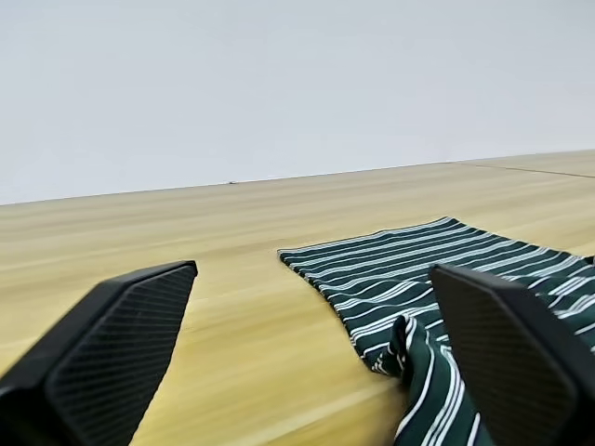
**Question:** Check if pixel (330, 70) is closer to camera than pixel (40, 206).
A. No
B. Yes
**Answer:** A

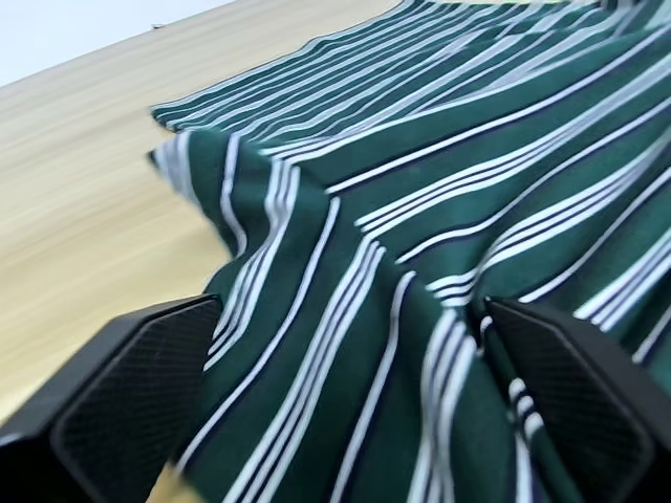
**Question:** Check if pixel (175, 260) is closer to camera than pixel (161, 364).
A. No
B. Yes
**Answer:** A

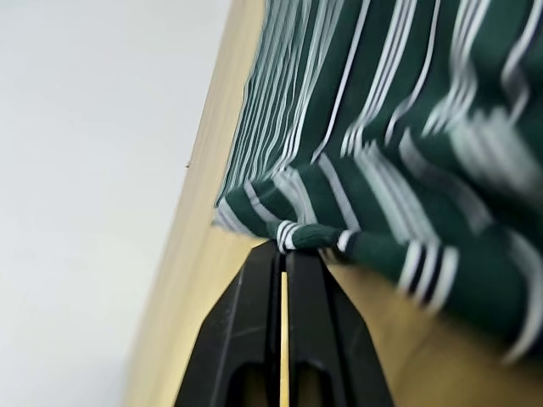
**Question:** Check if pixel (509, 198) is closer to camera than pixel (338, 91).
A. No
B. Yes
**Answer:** B

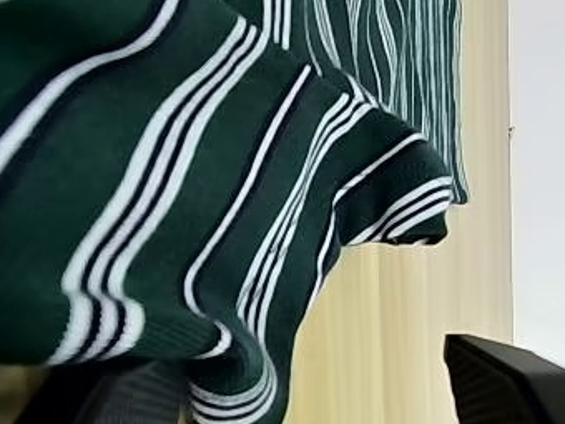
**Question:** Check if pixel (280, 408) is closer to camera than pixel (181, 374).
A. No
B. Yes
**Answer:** A

